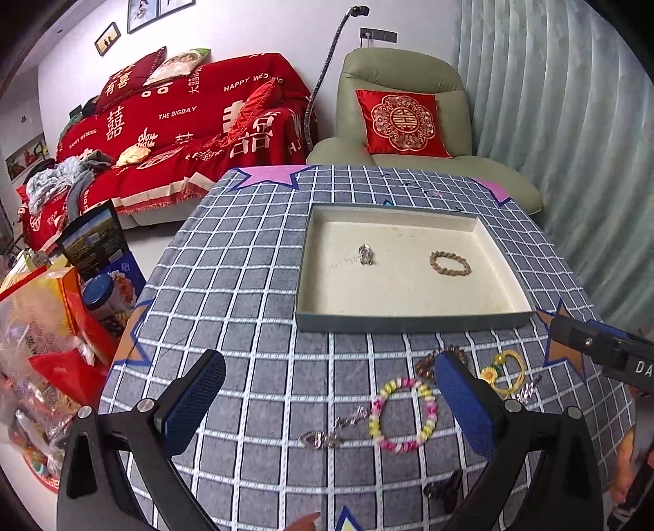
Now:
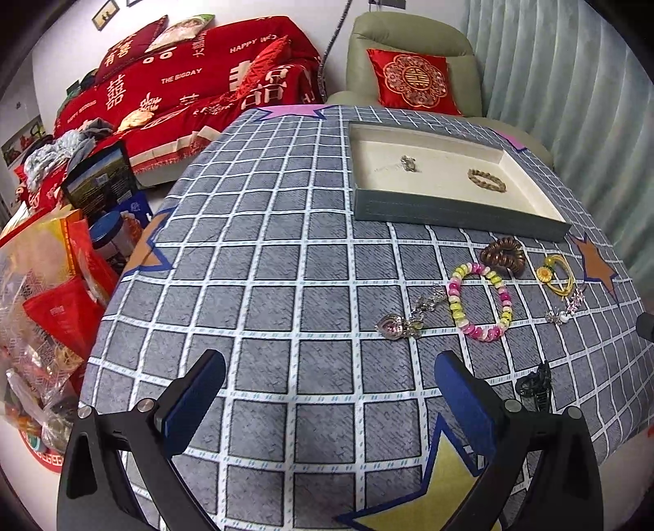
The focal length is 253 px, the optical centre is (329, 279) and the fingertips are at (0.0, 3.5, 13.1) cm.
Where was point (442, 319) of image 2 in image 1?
[361, 433]
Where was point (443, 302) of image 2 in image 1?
[364, 419]
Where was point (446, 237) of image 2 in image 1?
[384, 349]
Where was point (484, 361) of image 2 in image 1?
[395, 468]
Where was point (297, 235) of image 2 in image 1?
[248, 348]
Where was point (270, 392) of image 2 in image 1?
[222, 475]
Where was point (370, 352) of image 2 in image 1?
[295, 456]
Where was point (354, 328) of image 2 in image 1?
[284, 437]
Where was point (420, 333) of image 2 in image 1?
[338, 443]
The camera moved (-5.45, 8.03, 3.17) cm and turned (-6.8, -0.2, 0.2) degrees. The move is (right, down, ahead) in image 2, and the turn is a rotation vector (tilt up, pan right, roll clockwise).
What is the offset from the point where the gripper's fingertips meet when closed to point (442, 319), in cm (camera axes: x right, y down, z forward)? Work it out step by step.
Match in image 1: (361, 433)
Lens distortion: large, but it has little effect on this depth
Corrected for the turn = (361, 433) rotated by (6.8, 0.2, -0.2) degrees = (360, 394)
Disparity in x = 360 - 442 = -82 px
Pixels from centre = 360 - 329 = 31 px
Depth = (focal length · move right - pixels from centre · move ahead) / disparity = (253 · (-5.45) - 31 · 3.17) / (-82) = (-1378.85 - 98.27) / (-82) = -1477.12 / (-82) = 18.0 cm
Right of the camera ≈ 8.7 cm
Down from the camera ≈ 3.1 cm
Offset = (right, down, depth) - fingertips = (8.7, 3.1, 18.0) - (0.0, 3.5, 13.1) = (8.7, -0.4, 4.9) cm
Would closing now pinch that exact spot? no
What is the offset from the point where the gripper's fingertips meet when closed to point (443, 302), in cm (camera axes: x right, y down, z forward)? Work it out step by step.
Match in image 1: (364, 419)
Lens distortion: large, but it has little effect on this depth
Corrected for the turn = (364, 419) rotated by (6.8, 0.2, -0.2) degrees = (363, 382)
Disparity in x = 363 - 443 = -80 px
Pixels from centre = 363 - 329 = 34 px
Depth = (focal length · move right - pixels from centre · move ahead) / disparity = (253 · (-5.45) - 34 · 3.17) / (-80) = (-1378.85 - 107.78) / (-80) = -1486.63 / (-80) = 18.6 cm
Right of the camera ≈ 9.0 cm
Down from the camera ≈ 1.8 cm
Offset = (right, down, depth) - fingertips = (9.0, 1.8, 18.6) - (0.0, 3.5, 13.1) = (9.0, -1.7, 5.5) cm
Would closing now pinch that exact spot? no
